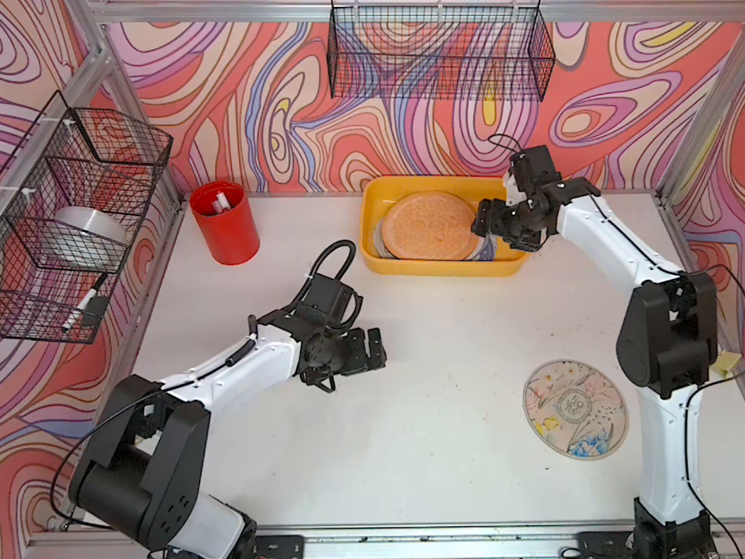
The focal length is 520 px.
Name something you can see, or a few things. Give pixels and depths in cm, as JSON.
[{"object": "red cylindrical cup", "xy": [224, 211], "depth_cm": 102.0}, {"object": "silver tape roll in basket", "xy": [81, 238], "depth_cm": 70.9}, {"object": "beige wave pattern coaster", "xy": [573, 408], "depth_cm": 89.8}]
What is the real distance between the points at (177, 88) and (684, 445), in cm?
106.5
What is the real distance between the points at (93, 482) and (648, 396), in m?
0.582
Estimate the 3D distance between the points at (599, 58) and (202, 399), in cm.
93.6
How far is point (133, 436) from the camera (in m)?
0.490
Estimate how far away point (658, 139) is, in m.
1.162
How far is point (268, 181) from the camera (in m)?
1.234
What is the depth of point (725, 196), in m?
1.057
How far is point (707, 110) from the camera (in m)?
1.079
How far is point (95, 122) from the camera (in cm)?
94.9
